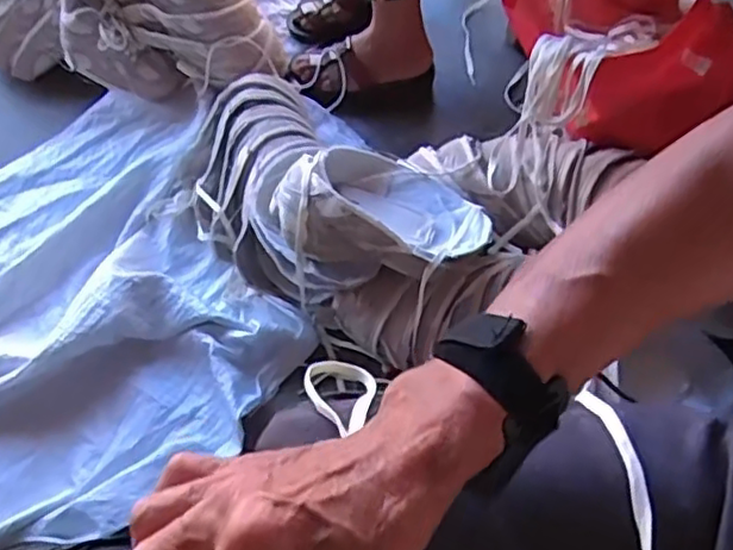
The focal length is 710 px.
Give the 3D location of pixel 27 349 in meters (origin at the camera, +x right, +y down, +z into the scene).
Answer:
(-0.442, 0.097, 0.920)

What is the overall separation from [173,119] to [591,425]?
92.2 cm

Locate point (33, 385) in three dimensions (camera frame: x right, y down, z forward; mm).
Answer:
(-416, 138, 882)

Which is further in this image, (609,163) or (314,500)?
(609,163)

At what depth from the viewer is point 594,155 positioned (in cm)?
92.7

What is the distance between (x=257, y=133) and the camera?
3.135ft

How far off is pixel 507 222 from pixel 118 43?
661mm

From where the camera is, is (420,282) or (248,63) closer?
(420,282)

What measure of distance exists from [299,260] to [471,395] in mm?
547

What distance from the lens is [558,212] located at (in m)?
0.888

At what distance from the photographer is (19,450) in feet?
2.964

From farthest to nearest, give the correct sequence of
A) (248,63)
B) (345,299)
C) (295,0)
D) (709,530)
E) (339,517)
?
(295,0)
(248,63)
(345,299)
(709,530)
(339,517)

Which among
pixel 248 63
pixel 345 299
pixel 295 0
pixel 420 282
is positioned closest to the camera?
pixel 420 282

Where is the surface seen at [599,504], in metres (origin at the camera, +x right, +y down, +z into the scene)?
(0.130, 0.128, 0.404)

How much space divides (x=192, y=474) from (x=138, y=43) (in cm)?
97.5

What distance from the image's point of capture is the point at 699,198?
0.305 m

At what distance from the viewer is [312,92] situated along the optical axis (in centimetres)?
116.3

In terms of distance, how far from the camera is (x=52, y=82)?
1.226m

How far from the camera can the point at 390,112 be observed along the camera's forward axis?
1183mm

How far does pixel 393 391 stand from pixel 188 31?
893 mm

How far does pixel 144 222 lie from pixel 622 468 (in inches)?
32.00

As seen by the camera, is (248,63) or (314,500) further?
(248,63)

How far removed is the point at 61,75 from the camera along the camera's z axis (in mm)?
1220
